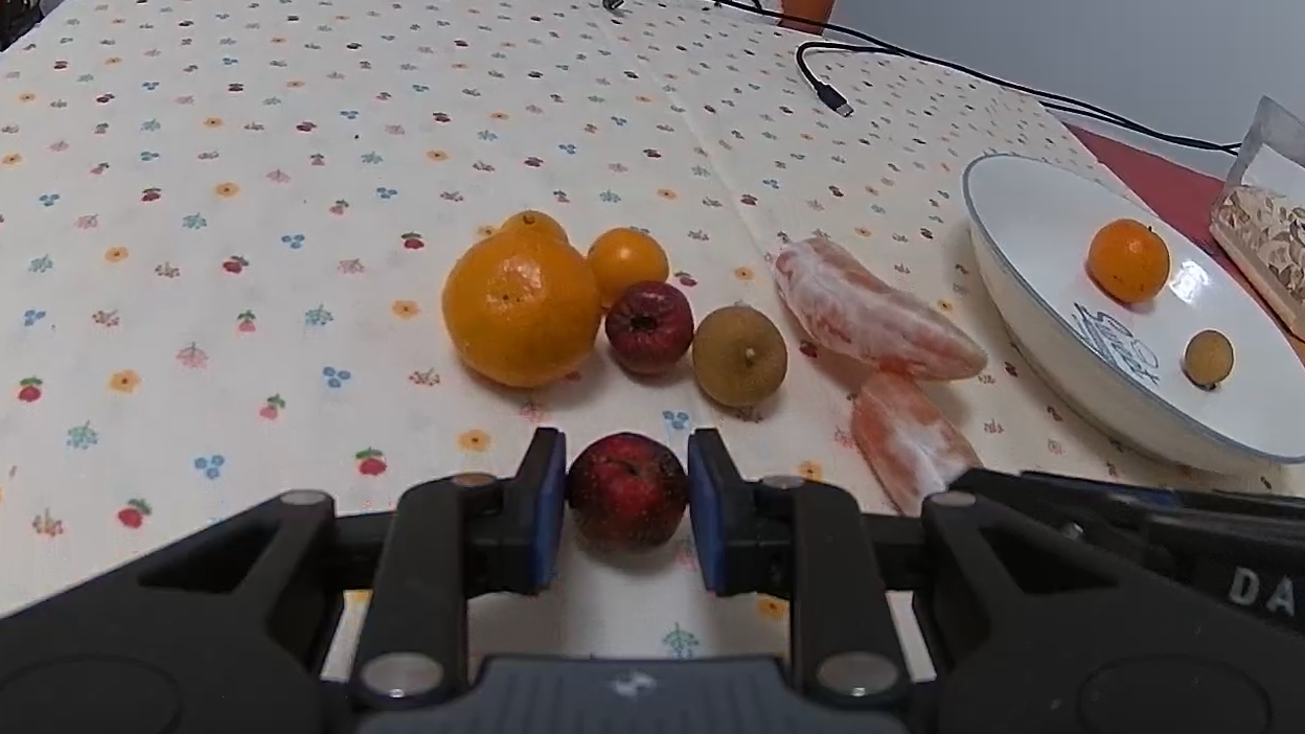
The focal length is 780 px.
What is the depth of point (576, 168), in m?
0.300
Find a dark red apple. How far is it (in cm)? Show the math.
Pixel: (648, 325)
Edges: (617, 360), (683, 293)
Size in the image = √((683 - 617)² + (360 - 293)²) = 94 px
Real size ≈ 2.6 cm
Distance from the camera = focal length × real size / size in the image = 780 × 2.6 / 94 = 21.6 cm
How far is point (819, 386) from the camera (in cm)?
23.1
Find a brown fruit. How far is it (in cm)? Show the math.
Pixel: (735, 345)
Edges: (739, 304), (739, 408)
Size in the image = 408 - 304 = 104 px
Real size ≈ 2.8 cm
Distance from the camera = focal length × real size / size in the image = 780 × 2.8 / 104 = 21.0 cm
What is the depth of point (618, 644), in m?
0.146
